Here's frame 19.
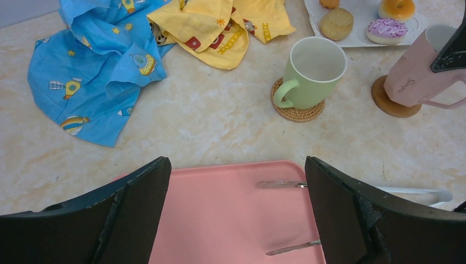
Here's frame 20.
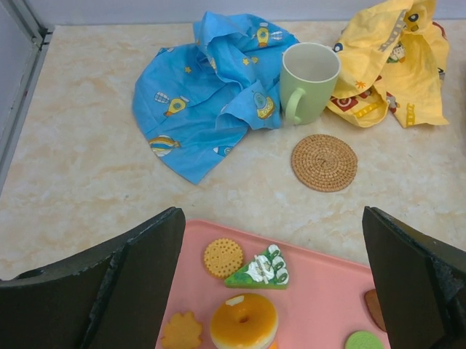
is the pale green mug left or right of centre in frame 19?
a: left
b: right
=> b
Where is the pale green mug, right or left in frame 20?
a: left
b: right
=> b
